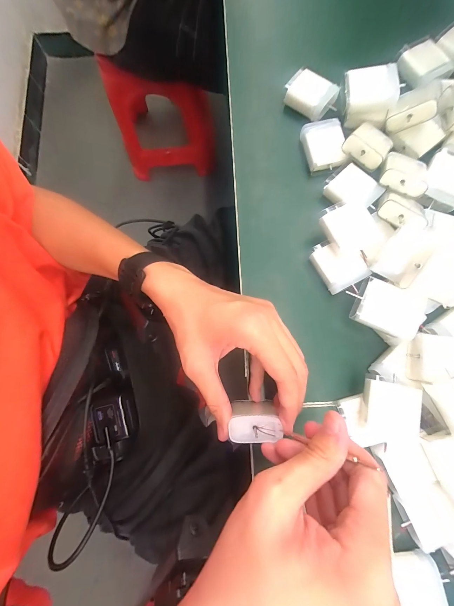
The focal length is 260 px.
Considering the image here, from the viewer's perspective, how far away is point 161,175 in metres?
1.110

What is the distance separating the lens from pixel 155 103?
1.108 m

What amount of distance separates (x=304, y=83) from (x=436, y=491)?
42.6 cm

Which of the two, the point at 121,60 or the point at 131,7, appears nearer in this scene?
the point at 131,7

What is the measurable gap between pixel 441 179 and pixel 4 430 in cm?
47.7

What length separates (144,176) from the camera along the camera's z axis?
1.136m

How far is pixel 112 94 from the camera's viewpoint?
86.0 centimetres

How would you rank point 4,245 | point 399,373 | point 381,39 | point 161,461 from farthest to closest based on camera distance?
1. point 381,39
2. point 161,461
3. point 4,245
4. point 399,373

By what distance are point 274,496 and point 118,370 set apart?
0.981 feet

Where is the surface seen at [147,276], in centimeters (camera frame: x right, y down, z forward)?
(-7.4, -2.5, 24.0)

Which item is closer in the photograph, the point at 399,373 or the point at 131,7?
the point at 399,373

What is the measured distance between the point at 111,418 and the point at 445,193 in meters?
0.448

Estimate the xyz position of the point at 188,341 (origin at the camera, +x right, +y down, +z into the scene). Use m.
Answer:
(-0.032, 0.032, 0.211)

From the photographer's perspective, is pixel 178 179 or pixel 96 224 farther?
pixel 178 179

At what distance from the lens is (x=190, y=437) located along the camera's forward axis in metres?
0.462

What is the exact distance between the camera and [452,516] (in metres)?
0.212

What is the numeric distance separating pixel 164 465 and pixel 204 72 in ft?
2.829

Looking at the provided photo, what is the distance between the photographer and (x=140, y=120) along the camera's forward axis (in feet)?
3.874

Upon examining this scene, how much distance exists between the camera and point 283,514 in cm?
13.4

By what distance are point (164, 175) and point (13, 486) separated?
1.143 meters

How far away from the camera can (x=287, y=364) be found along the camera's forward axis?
0.616 ft

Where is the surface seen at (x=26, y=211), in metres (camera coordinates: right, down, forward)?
(-0.229, -0.104, 0.293)

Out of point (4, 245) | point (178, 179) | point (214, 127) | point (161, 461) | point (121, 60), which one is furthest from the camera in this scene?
point (178, 179)
